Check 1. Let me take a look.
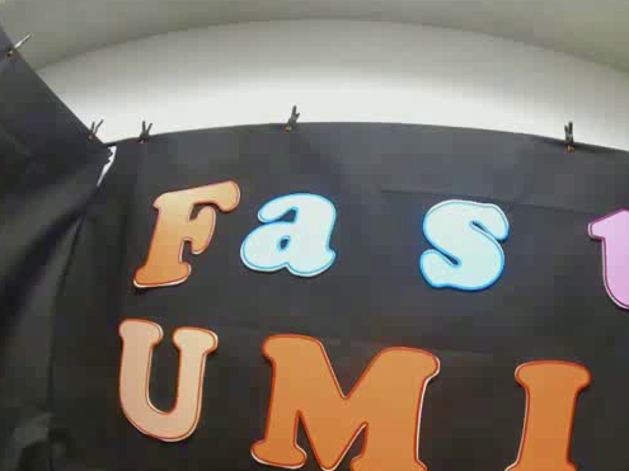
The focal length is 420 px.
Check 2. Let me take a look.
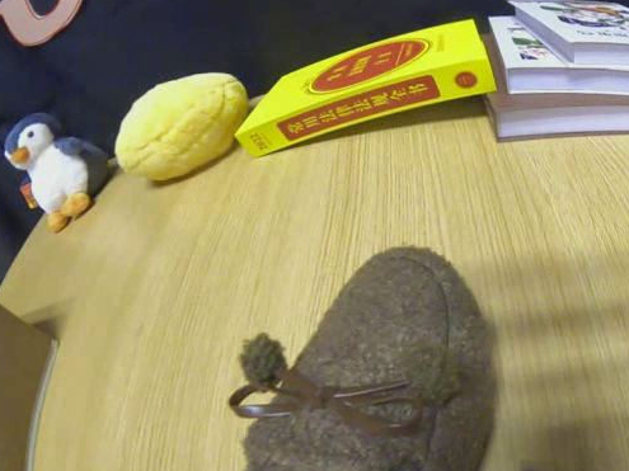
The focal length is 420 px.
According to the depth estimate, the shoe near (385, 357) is 15 cm from the camera.
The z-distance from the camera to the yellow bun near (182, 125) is 45 cm.
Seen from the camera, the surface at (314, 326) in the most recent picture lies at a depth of 26 cm.
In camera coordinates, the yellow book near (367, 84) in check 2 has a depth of 38 cm.
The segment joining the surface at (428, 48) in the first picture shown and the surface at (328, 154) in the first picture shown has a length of 141 cm.
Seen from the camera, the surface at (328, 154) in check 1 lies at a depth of 119 cm.
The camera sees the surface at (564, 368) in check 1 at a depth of 71 cm.
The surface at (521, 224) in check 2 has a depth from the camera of 25 cm.
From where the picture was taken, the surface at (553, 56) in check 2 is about 29 cm away.
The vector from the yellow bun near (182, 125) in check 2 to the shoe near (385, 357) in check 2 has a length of 41 cm.
